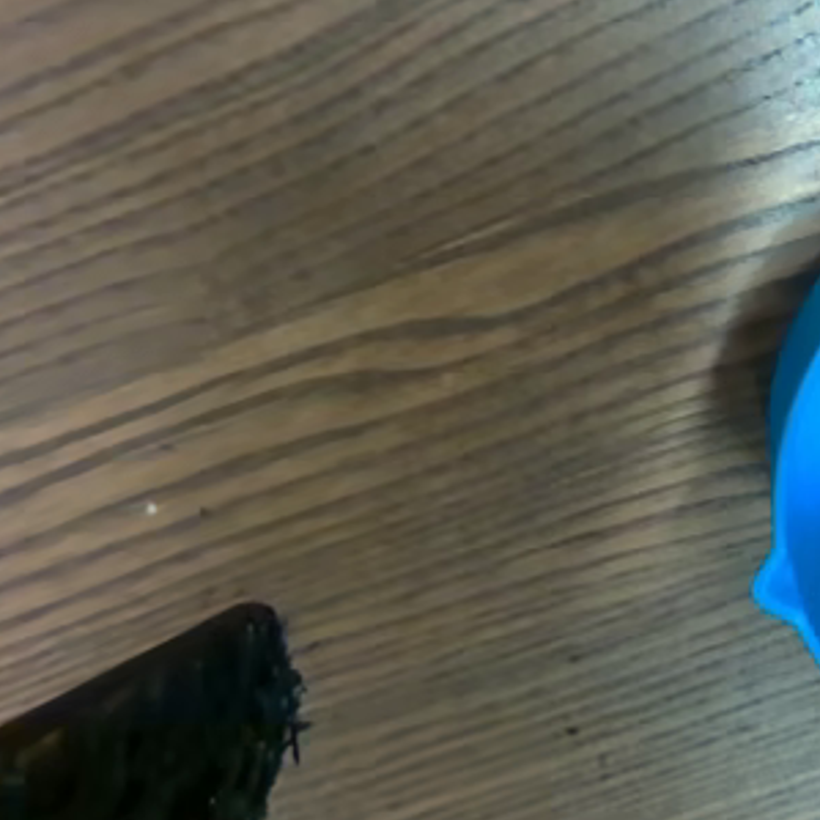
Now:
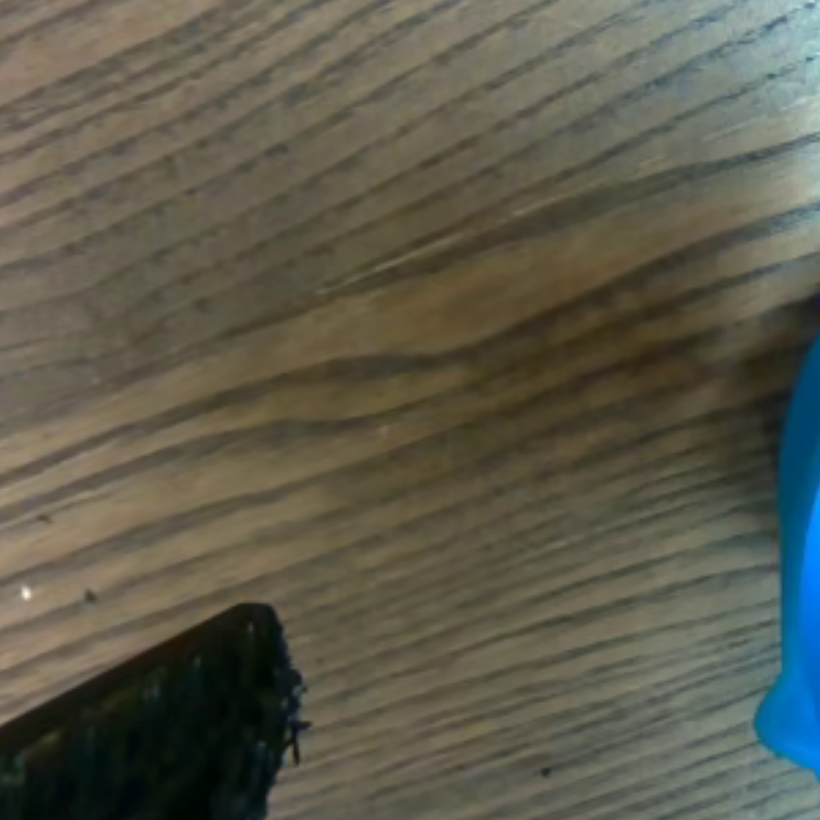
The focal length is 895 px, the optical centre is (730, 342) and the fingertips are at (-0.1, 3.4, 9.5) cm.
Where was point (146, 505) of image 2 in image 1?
[251, 438]
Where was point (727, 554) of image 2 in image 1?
[726, 482]
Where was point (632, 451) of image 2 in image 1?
[650, 397]
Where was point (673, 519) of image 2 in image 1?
[682, 453]
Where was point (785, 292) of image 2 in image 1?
[775, 270]
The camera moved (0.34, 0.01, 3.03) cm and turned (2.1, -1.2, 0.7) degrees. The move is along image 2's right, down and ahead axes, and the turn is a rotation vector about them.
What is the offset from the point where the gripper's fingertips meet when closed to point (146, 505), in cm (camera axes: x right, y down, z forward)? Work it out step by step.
Same point in image 1: (251, 438)
Lens distortion: small
With the camera's turn undone = (251, 438) rotated by (-2.1, 1.2, -0.7) degrees = (274, 476)
Parallax in x = 274 - 146 = 128 px
Pixels from centre = 274 - 730 = -456 px
Depth = (focal length * move right - pixels from centre * move ahead) / parallax = (895 * 0.34 - (-456) * 3.03) / 128 = (304.3 - (-1381.68)) / 128 = 1685.98 / 128 = 13.2 cm
Right of the camera: about -8.8 cm
Down from the camera: about 2.4 cm
Offset = (right, down, depth) - fingertips = (-8.8, 2.4, 13.2) - (-0.1, 3.4, 9.5) = (-8.7, -1.0, 3.7) cm
Between the fingers? no
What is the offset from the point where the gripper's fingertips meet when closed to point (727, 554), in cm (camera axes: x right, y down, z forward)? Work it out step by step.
Same point in image 1: (726, 482)
Lens distortion: small
With the camera's turn undone = (726, 482) rotated by (-2.1, 1.2, -0.7) degrees = (747, 516)
Parallax in y = 516 - 554 = -38 px
Pixels from centre = 516 - 342 = 174 px
Depth = (focal length * move down - pixels from centre * move ahead) / parallax = (895 * 0.01 - 174 * 3.03) / (-38) = (8.95 - 527.22) / (-38) = -518.27 / (-38) = 13.6 cm
Right of the camera = (x - centre x) * depth / focal length = (727 - 730) * 13.6 / 895 = 0.0 cm
Down from the camera = (y - centre y) * depth / focal length = (554 - 342) * 13.6 / 895 = 3.2 cm
Offset = (right, down, depth) - fingertips = (0.0, 3.2, 13.6) - (-0.1, 3.4, 9.5) = (0.1, -0.2, 4.1) cm
Between the fingers? no
